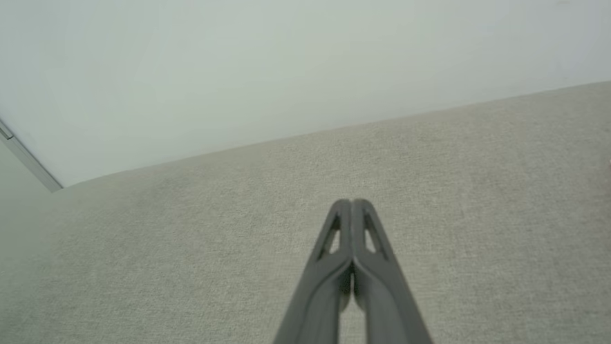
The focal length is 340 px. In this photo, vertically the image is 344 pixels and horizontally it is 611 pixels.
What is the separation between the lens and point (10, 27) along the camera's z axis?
2.445 feet

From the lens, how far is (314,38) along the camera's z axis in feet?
2.006

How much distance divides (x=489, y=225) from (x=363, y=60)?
43.1 cm

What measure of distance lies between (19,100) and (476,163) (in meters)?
0.998

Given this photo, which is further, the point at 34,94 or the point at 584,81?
the point at 34,94

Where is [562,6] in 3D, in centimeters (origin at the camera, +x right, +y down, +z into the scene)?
(40.0, -26.1, 49.0)

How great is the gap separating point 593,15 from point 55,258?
838 millimetres

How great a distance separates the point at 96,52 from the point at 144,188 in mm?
370

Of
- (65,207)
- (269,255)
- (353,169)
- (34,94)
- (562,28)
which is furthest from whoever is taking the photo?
(34,94)

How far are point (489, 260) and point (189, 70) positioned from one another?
651 millimetres

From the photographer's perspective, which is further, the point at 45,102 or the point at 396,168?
the point at 45,102

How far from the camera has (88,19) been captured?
0.697 meters

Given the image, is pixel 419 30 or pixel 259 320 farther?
pixel 419 30

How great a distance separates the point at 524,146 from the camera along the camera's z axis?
0.324m

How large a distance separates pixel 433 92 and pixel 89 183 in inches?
26.29

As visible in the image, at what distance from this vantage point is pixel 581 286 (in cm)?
19.4

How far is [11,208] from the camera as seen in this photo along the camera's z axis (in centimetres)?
88.5

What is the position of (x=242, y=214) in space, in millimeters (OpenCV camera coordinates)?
(-67, 46, 379)

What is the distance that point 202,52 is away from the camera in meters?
0.677

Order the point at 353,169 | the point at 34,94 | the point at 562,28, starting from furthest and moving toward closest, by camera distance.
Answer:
1. the point at 34,94
2. the point at 562,28
3. the point at 353,169

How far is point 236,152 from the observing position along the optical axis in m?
0.549

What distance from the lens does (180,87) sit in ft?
2.395

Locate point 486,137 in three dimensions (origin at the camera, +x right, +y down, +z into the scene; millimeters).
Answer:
(201, -40, 360)
